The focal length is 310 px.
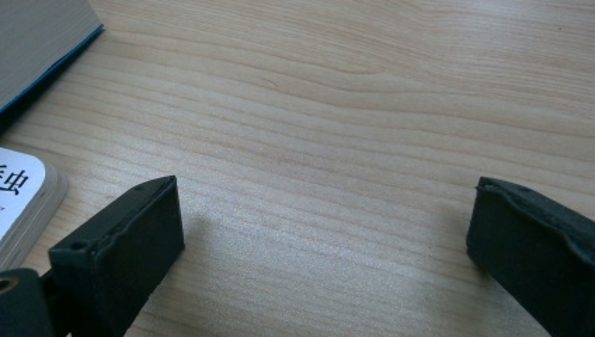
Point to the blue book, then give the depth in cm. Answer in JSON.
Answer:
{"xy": [42, 35], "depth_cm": 11.6}

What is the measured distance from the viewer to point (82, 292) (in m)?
0.054

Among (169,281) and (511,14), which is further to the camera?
(511,14)

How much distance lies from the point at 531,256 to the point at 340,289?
4.9 cm

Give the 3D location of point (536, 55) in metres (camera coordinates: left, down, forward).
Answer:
(-0.105, -0.049, 0.133)

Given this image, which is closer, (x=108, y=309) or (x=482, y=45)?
(x=108, y=309)

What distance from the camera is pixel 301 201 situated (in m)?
0.103

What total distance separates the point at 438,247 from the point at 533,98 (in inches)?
3.07

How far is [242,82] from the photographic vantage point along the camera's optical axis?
127mm

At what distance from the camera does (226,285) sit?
9.1 centimetres

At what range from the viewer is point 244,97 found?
0.123 metres

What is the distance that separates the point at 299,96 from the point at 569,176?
0.333 feet

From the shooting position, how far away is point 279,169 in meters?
0.109

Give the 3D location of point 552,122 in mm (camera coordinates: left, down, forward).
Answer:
(-98, -17, 117)

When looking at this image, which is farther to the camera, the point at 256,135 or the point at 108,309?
the point at 256,135

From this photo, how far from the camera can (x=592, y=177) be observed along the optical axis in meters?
0.106

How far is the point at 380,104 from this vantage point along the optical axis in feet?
0.398
